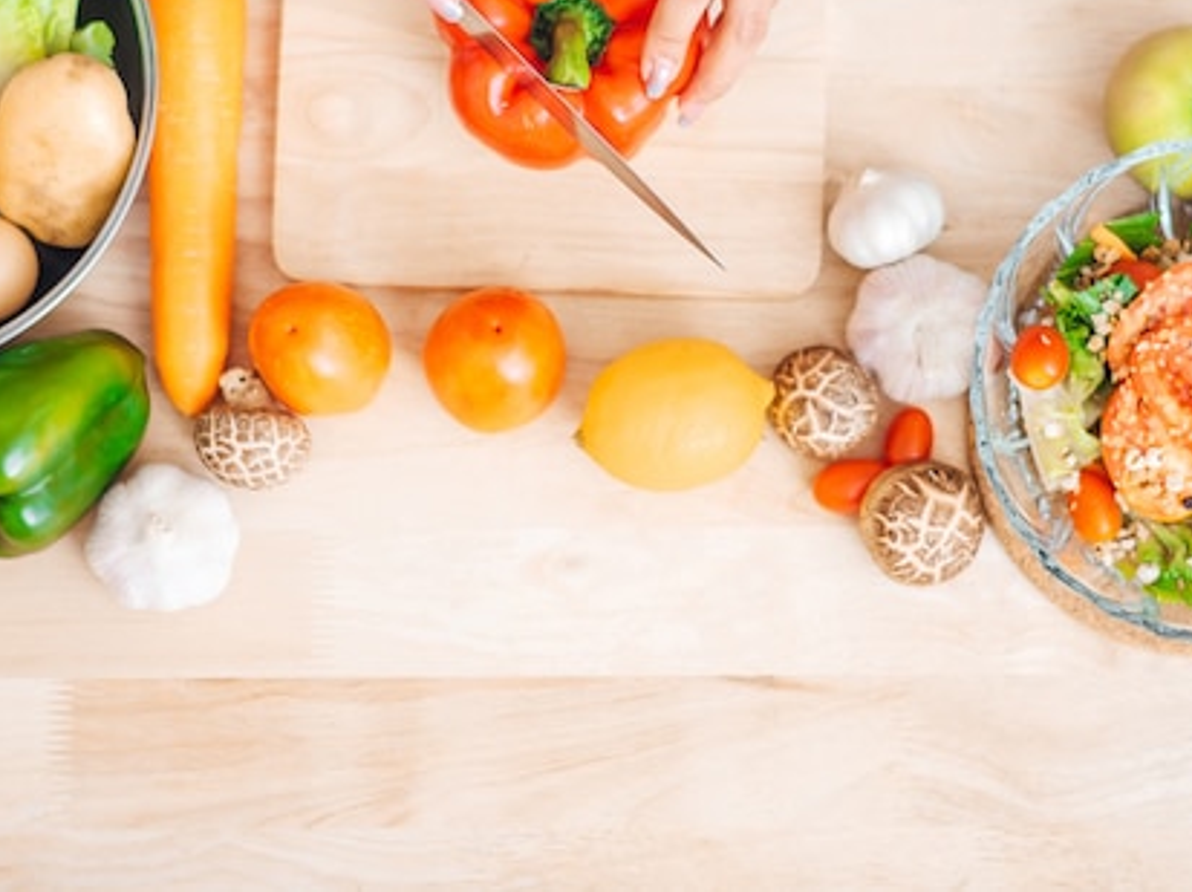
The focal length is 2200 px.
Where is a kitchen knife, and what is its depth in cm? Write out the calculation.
Pixel: (572, 119)
Endpoints: (460, 7), (720, 267)
Apparent size = sqrt((720 - 460)^2 + (267 - 7)^2) = 368 px
Actual size: about 14.6 cm
Depth = focal length * actual size / apparent size = 2200 * 14.6 / 368 = 87.3 cm
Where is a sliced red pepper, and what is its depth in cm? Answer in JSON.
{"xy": [564, 30], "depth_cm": 87.2}
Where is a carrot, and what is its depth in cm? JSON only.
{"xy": [194, 163], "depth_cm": 92.4}
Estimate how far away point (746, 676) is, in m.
0.93
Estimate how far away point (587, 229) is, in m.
0.94
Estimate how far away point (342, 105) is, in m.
0.94
